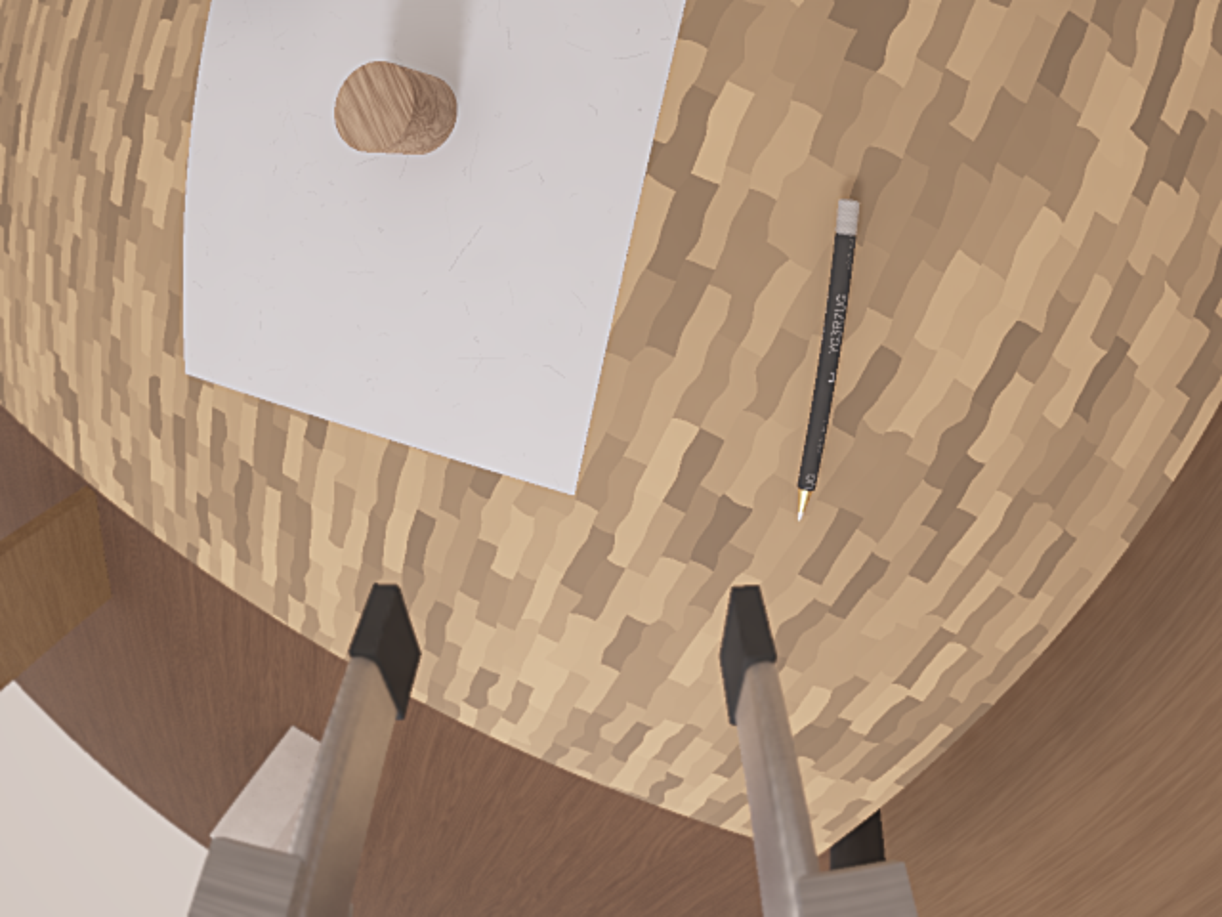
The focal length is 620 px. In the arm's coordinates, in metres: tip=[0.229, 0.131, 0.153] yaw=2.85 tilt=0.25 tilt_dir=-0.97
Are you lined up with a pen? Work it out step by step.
Pen: pixel (829, 348)
Spot straight below the gripper: (667, 379)
Gap right in the picture ≈ 0.069 m
Gap up in the picture ≈ 0.021 m
Picture right, in the arm's axes = (cos(yaw), sin(yaw)) = (cos(2.85), sin(2.85)) = (-0.958, 0.287)
Picture up, in the arm's axes = (-sin(yaw), cos(yaw)) = (-0.287, -0.958)
Move = gap right · picture right + gap up · picture up = 0.069 · (-0.958, 0.287) + 0.021 · (-0.287, -0.958) = (-0.072, 0.000) m
Target = tip + move = (0.229, 0.131) + (-0.072, 0.000) = (0.157, 0.131) m
Distance to move = √((-0.072)² + 0.000²) = 0.072 m
Lined up (within 0.02 m)? 0.072 ≥ 0.02, so no
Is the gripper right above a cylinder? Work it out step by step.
Cylinder: pixel (394, 109)
Spot straight below the gripper: (667, 379)
Gap right in the picture ≈ -0.104 m
Gap up in the picture ≈ 0.122 m
Picture right, in the arm's axes = (cos(yaw), sin(yaw)) = (cos(2.85), sin(2.85)) = (-0.958, 0.287)
Picture up, in the arm's axes = (-sin(yaw), cos(yaw)) = (-0.287, -0.958)
Move = gap right · picture right + gap up · picture up = -0.104 · (-0.958, 0.287) + 0.122 · (-0.287, -0.958) = (0.065, -0.147) m
Target = tip + move = (0.229, 0.131) + (0.065, -0.147) = (0.294, -0.016) m
Distance to move = √(0.065² + (-0.147)²) = 0.161 m
Lined up (within 0.02 m)? 0.161 ≥ 0.02, so no
